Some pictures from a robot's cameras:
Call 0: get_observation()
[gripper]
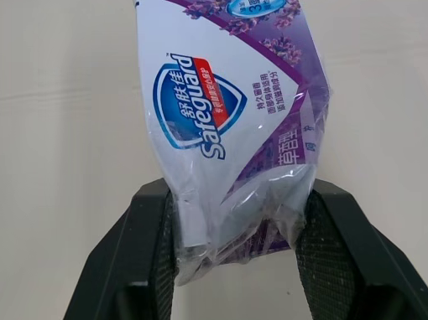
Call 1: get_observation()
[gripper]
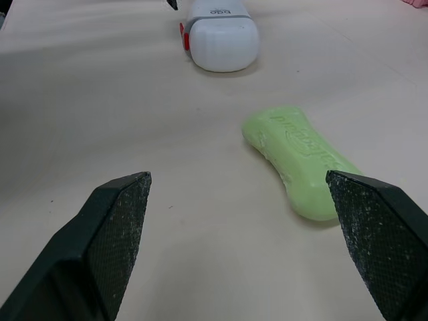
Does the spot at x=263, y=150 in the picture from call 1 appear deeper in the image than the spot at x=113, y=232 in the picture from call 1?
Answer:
Yes
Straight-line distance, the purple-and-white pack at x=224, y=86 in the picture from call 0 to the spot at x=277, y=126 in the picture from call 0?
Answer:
0.019 meters
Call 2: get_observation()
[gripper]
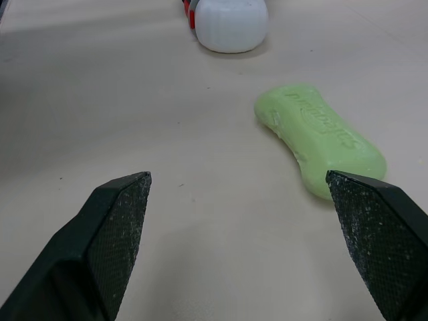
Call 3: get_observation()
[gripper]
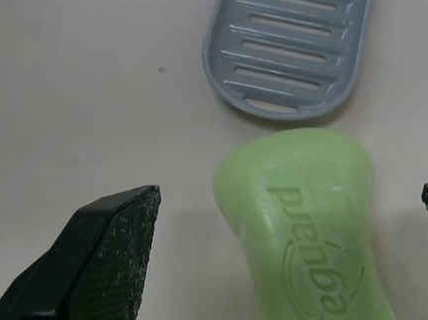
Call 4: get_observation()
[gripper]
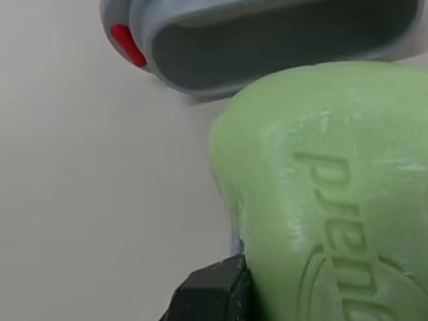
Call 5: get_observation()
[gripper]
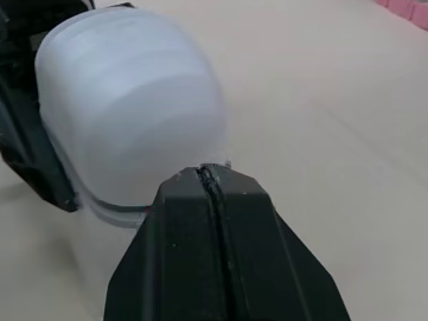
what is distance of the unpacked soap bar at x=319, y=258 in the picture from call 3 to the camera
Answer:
0.096 meters
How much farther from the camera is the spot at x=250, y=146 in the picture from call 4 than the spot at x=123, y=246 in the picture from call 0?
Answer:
0.030 meters
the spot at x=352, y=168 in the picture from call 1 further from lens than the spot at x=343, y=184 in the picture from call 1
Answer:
Yes
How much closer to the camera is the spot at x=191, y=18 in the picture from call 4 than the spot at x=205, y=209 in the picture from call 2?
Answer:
0.030 meters
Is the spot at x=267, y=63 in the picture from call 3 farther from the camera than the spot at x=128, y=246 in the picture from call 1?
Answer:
Yes
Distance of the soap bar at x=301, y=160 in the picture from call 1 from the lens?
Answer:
0.150 meters
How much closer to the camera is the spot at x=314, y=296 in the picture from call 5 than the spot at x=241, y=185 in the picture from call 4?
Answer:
0.028 meters
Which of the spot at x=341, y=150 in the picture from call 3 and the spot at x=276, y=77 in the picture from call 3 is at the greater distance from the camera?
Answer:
The spot at x=276, y=77 in the picture from call 3
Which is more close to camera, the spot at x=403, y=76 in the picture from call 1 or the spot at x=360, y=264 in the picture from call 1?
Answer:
The spot at x=360, y=264 in the picture from call 1
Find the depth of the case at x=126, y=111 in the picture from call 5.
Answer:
0.114 meters
